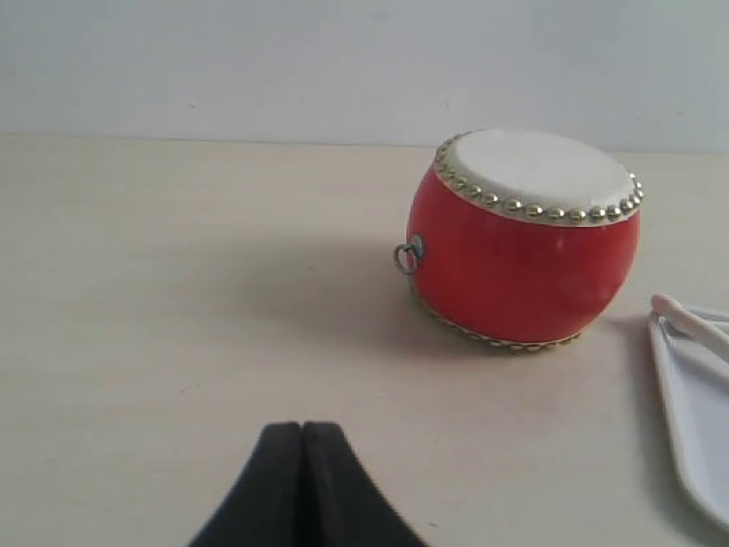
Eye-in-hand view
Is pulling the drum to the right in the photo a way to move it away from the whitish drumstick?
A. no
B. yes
A.
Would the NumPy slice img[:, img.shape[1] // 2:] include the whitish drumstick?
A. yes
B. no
A.
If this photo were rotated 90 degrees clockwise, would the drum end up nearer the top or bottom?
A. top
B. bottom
B.
